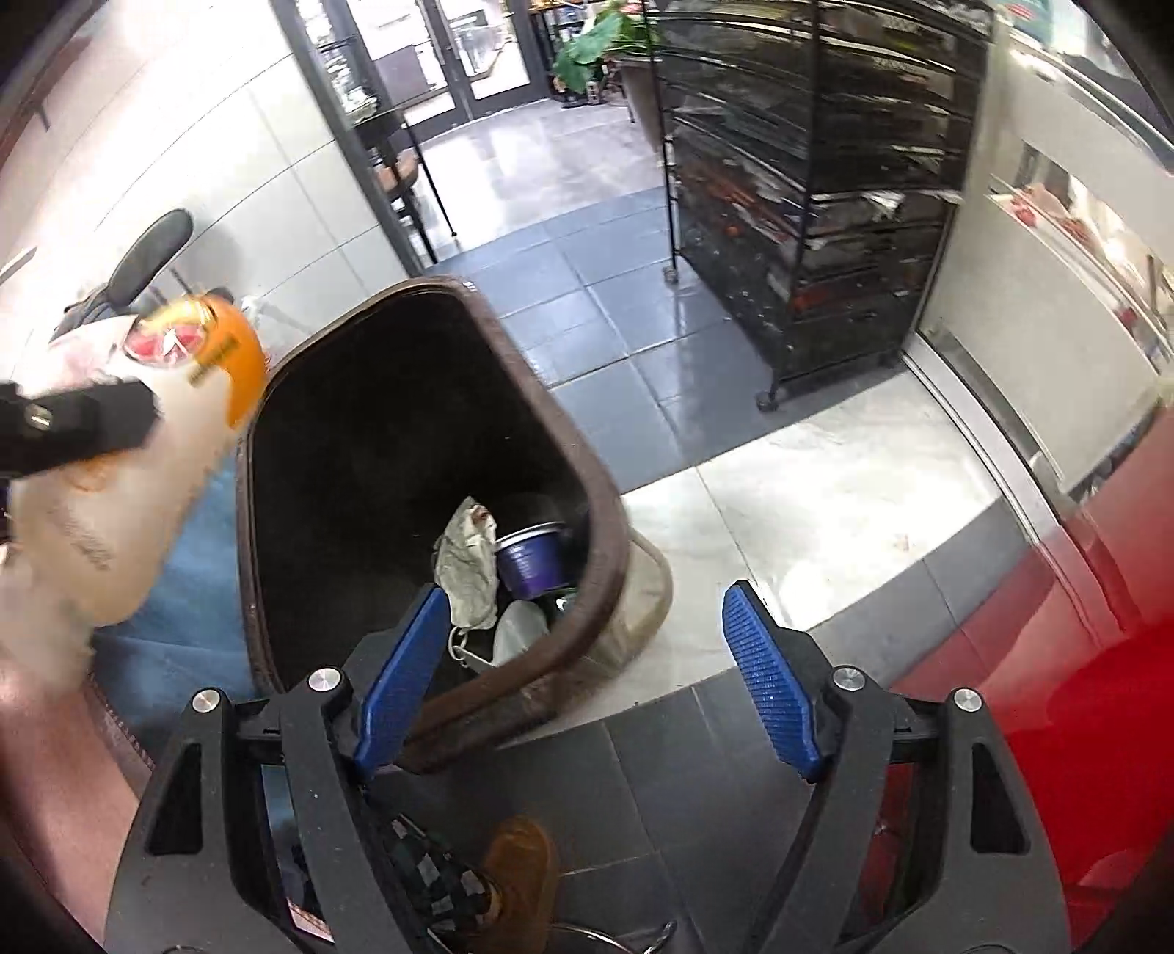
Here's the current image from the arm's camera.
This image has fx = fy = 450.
[request] is the purple paper cup narrow enough for a gripper opening of 4 centimetres? Write 1 for yes and 0 for no.
[reply] 0
[request] Picture-wise, does getting the purple paper cup to the bin at column 409, row 409 require moving it down or up?
[reply] up
